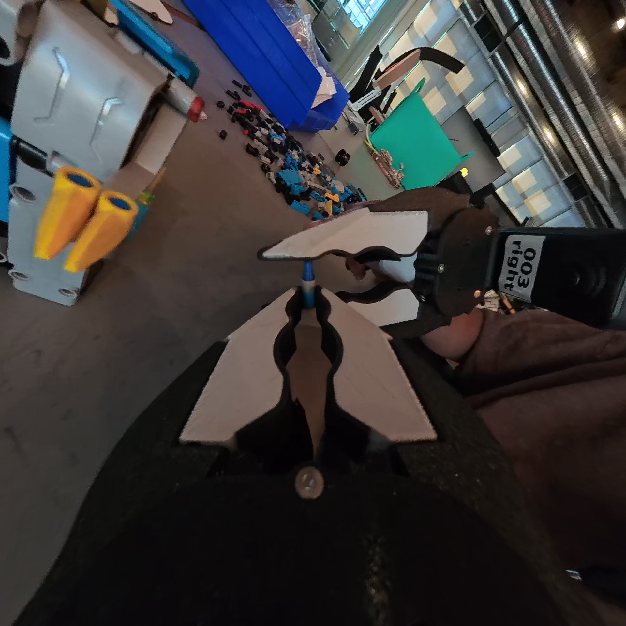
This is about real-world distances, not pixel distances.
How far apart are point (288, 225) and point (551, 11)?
563.6 centimetres

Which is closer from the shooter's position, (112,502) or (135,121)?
(112,502)

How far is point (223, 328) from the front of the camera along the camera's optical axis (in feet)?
0.618

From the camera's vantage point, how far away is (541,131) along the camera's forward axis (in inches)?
191.70

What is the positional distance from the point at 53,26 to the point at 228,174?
0.790 feet

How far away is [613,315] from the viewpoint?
0.374 feet

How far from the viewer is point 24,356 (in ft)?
0.367

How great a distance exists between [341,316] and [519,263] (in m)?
0.132

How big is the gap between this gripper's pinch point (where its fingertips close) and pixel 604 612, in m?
0.286

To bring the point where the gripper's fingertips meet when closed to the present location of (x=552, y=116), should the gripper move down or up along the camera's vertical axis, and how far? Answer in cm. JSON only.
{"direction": "up", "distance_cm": 320.3}

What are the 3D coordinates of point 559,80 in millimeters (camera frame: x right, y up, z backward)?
(3638, 3436, -3874)

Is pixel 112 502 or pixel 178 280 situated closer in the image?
pixel 112 502

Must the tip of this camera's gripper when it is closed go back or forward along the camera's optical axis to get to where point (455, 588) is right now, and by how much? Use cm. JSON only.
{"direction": "back", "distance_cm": 11.3}

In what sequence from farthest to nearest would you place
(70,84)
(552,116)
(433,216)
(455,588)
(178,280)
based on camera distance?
(552,116), (178,280), (433,216), (70,84), (455,588)

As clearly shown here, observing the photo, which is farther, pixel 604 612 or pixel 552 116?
pixel 552 116

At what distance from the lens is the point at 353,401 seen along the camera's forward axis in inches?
2.85

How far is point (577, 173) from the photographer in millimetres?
4975

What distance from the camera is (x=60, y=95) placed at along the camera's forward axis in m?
0.070

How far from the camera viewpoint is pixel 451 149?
3.950ft

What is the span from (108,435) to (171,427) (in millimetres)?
82

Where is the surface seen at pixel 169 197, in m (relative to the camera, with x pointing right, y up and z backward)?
(-0.116, 0.093, -0.212)

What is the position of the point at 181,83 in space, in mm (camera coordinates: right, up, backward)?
(-43, 76, -87)

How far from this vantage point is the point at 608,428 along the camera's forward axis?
0.754 ft

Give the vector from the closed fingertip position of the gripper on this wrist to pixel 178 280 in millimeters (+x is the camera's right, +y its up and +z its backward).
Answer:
(-93, 8, -28)

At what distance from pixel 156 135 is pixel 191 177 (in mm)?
174

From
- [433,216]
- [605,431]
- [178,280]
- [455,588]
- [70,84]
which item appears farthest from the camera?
[605,431]

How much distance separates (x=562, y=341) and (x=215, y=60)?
641mm
